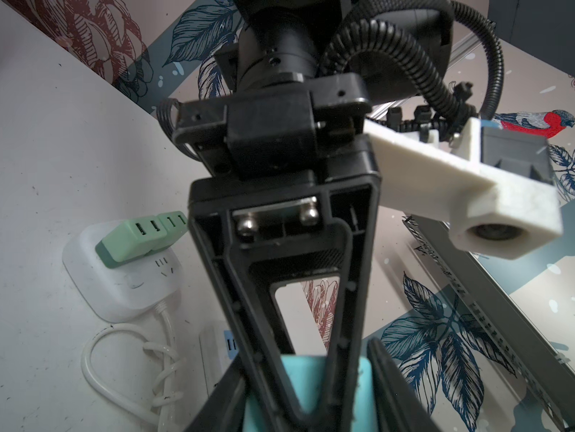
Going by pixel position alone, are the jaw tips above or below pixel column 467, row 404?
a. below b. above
b
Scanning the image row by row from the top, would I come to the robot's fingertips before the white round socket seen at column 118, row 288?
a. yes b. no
b
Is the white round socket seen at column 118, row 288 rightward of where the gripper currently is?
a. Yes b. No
b
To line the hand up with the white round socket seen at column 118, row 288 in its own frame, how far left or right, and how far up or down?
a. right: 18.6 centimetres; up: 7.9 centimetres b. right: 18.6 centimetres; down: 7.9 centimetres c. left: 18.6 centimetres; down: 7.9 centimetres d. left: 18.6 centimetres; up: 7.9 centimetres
c
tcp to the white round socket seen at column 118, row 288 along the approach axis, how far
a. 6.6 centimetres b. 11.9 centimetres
b
